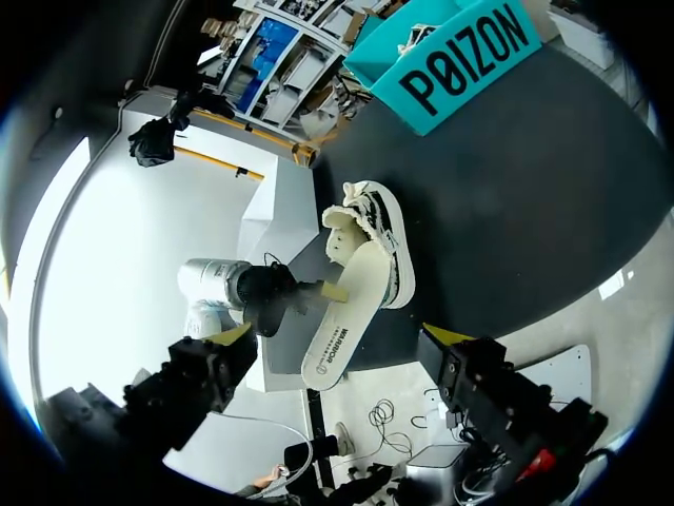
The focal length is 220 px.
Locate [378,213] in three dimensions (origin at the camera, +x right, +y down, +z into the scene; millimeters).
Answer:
(66, -63, 363)

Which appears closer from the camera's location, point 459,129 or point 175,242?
point 459,129

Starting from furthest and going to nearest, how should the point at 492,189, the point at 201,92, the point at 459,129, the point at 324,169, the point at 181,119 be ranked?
the point at 201,92 → the point at 181,119 → the point at 324,169 → the point at 459,129 → the point at 492,189

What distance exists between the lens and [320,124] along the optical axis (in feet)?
7.71

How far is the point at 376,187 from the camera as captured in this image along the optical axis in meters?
0.40

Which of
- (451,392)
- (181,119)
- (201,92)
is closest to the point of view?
(451,392)

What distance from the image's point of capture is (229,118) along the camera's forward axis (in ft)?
5.60

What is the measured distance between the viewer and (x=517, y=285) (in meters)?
0.21

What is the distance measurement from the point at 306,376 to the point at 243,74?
10.585 feet

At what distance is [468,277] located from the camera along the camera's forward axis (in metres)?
0.27

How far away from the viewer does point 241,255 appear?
809mm

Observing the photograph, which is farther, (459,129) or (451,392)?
(459,129)

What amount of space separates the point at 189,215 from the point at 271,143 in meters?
1.22

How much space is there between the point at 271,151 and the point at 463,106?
7.591 feet

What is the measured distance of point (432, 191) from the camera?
34.8 centimetres

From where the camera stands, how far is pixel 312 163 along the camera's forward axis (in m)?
0.77

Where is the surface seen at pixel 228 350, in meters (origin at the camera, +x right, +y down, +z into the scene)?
(-0.047, 0.042, 0.078)

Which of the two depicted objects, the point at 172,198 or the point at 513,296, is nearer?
the point at 513,296

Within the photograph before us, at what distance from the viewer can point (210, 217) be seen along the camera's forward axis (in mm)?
1609

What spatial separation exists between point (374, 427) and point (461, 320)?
1.33 meters

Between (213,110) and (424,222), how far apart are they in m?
2.22

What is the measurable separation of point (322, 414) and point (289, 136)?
2879 millimetres

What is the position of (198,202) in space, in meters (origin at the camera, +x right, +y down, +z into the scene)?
(-1.192, -0.409, 1.583)
